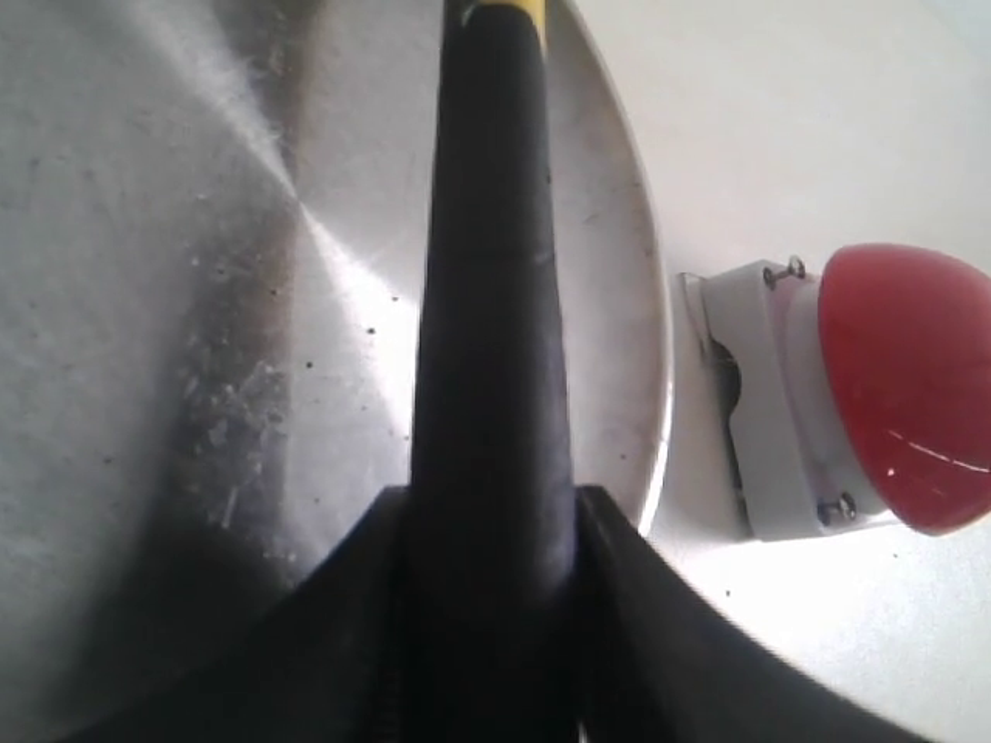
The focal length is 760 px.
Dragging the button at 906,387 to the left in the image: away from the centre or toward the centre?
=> toward the centre
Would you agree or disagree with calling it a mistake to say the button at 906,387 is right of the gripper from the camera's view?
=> disagree
